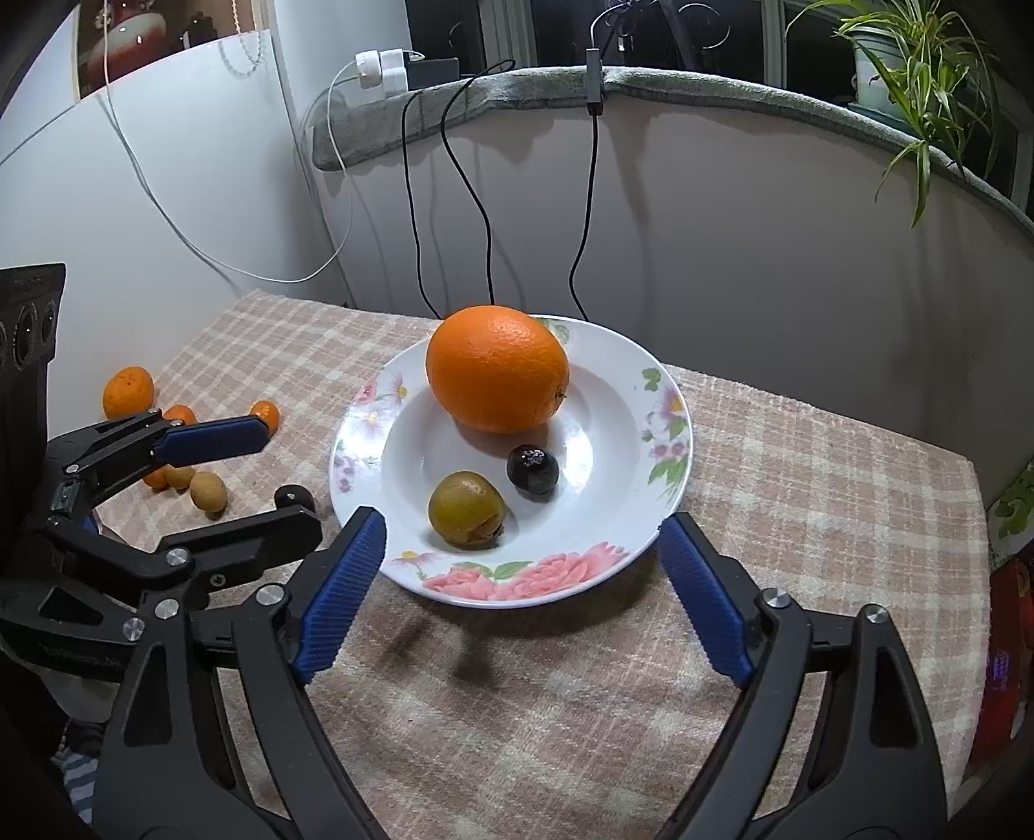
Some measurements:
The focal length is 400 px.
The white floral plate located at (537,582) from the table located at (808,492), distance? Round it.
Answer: 16 centimetres.
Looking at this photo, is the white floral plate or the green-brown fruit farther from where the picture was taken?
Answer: The green-brown fruit.
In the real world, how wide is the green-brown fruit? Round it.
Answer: 3 centimetres.
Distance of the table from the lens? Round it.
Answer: 17 centimetres.
